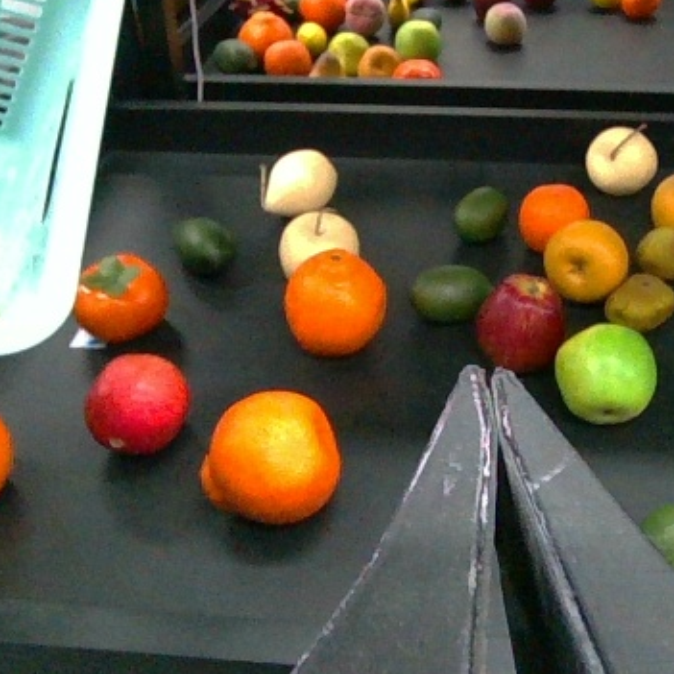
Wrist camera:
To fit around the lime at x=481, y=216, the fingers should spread 6.1 cm.
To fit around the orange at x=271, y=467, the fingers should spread 9.8 cm.
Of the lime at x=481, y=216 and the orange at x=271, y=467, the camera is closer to the orange.
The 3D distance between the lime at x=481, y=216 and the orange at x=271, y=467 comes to 43.2 cm.
